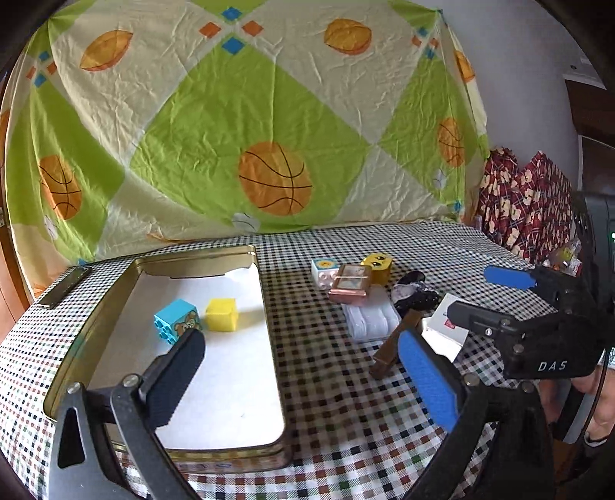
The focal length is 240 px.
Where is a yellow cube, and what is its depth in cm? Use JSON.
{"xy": [221, 314], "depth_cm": 22.7}
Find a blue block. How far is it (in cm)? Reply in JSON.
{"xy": [175, 321], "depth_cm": 20.3}
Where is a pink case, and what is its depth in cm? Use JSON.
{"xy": [352, 284], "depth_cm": 25.3}
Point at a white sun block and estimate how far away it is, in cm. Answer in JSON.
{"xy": [325, 271], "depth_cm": 31.4}
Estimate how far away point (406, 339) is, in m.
0.099
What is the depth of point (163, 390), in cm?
6.6
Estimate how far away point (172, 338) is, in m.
0.206
